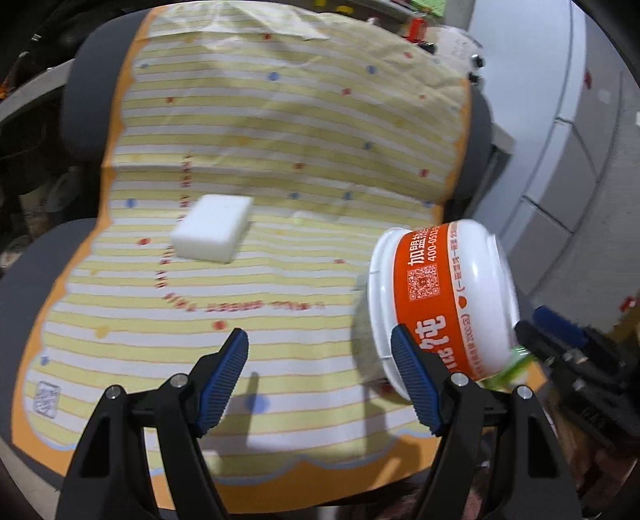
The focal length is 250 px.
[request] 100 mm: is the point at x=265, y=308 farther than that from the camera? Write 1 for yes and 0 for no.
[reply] 1
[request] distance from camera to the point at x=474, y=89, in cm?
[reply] 32.8 cm.
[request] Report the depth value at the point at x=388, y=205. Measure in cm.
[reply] 39.3 cm.
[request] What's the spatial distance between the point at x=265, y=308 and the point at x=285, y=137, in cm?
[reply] 22.1 cm.
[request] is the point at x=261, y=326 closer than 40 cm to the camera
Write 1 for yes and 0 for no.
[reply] 1
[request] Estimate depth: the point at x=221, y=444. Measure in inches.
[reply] 4.5 in.
